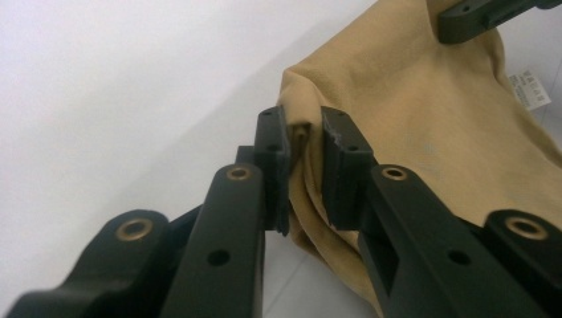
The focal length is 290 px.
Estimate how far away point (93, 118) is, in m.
0.159
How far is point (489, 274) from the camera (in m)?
0.048
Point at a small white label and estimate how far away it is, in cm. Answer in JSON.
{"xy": [532, 94], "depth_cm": 23.5}
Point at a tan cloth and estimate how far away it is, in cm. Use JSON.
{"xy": [475, 155], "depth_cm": 18.6}
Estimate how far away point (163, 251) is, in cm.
6.0
